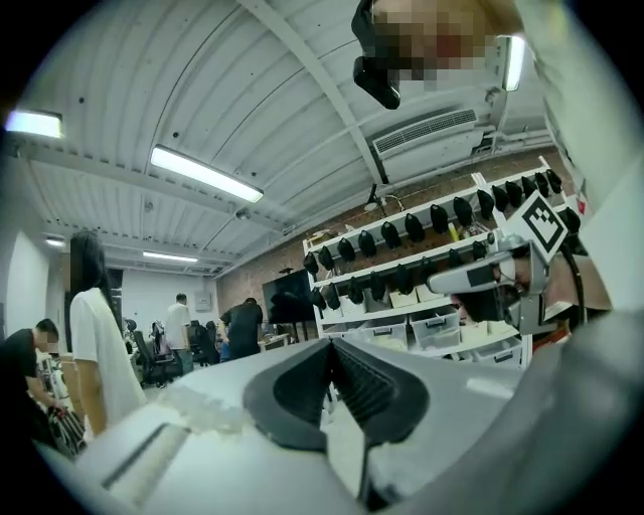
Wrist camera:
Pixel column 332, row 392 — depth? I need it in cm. Depth: 142.0 cm.
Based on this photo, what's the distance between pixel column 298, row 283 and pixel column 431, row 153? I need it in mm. I get 2324 mm.
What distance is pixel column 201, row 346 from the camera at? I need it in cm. Close to 173.8 cm.
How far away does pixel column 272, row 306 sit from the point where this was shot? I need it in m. I'd say 2.332 m.
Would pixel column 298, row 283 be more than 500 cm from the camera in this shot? No.
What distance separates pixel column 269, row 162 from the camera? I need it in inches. Roughly 59.8 in from the viewpoint.
